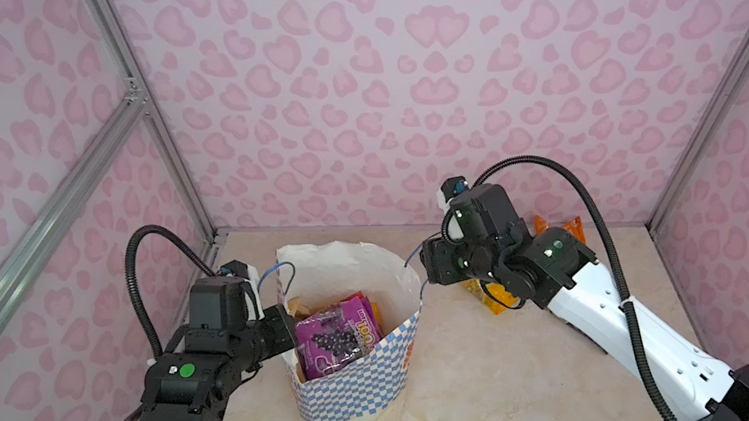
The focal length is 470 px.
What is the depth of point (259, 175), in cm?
113.0
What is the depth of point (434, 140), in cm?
107.3
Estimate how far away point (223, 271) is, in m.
0.639
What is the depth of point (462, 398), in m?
0.935
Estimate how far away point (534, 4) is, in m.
0.860
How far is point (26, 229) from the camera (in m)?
0.686
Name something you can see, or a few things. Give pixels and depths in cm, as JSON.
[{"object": "purple grape candy bag", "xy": [325, 341], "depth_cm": 79.6}]
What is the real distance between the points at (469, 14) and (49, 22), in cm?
69.5
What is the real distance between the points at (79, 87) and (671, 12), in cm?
106.4
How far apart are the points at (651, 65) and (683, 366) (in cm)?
72.9
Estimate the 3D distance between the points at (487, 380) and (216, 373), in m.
0.606
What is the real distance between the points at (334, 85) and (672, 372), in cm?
81.2
